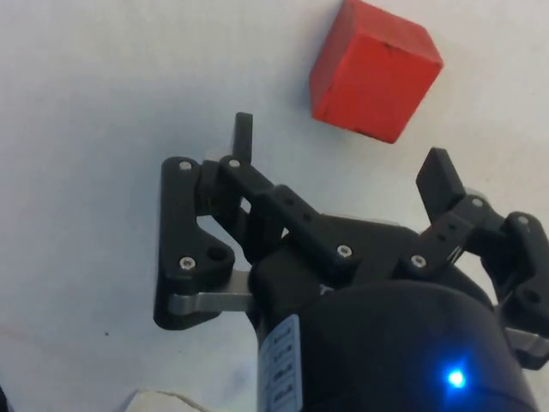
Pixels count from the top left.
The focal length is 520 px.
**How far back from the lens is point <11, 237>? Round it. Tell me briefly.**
39 cm.

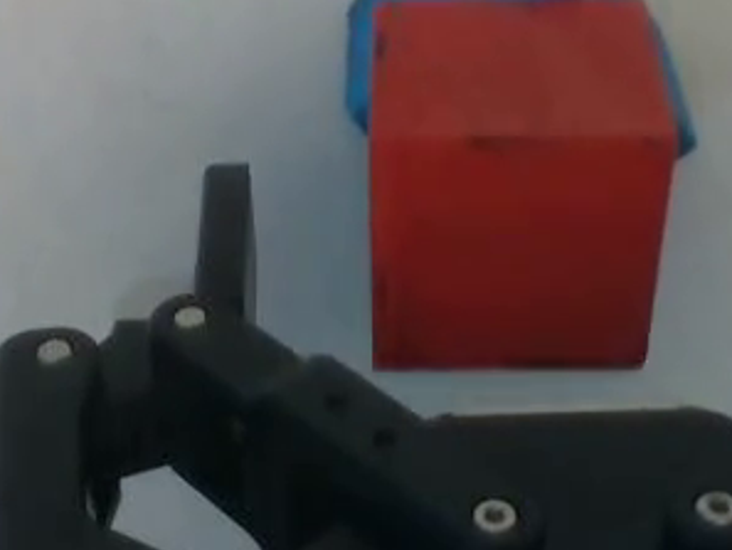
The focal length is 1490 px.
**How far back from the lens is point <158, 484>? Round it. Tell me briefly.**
42 cm.

